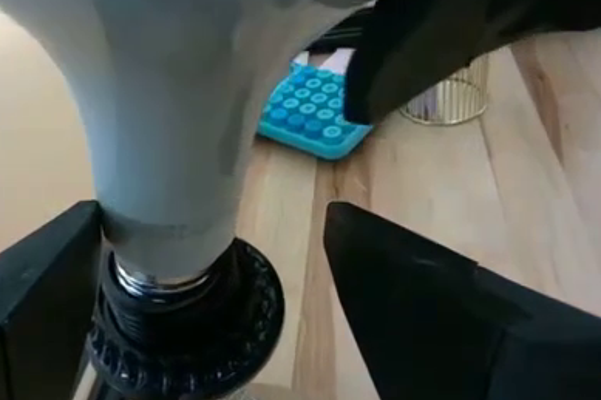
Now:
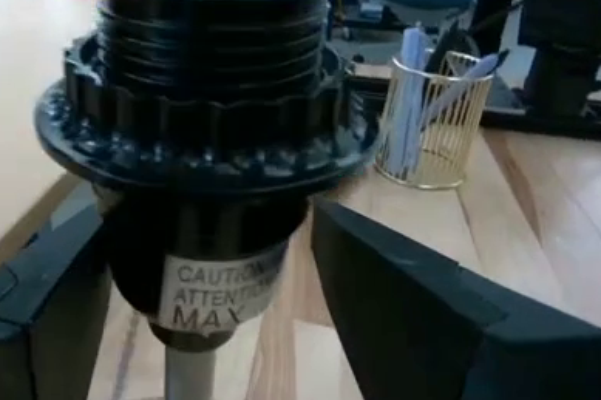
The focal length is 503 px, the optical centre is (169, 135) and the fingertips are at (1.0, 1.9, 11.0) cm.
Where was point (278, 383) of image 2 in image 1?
[320, 346]
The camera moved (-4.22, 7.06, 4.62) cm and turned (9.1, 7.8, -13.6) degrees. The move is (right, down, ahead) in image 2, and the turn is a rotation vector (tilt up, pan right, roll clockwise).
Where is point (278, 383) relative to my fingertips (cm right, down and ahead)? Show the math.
Match in image 1: (320, 346)
Lens distortion: small
With the camera's turn undone = (320, 346) rotated by (-9.1, -7.8, 13.6) degrees = (192, 464)
Disparity in x = 192 − 278 = -86 px
Pixels from centre = 192 − 169 = 23 px
Depth = (focal length × move right − pixels from centre × move ahead) / disparity = (503 × (-4.22) − 23 × 4.62) / (-86) = (-2122.66 − 106.26) / (-86) = -2228.92 / (-86) = 25.9 cm
Right of the camera ≈ 5.7 cm
Down from the camera ≈ 12.9 cm
Offset = (right, down, depth) − fingertips = (5.7, 12.9, 25.9) − (1.0, 1.9, 11.0) = (4.7, 11.0, 14.9) cm
Between the fingers? no
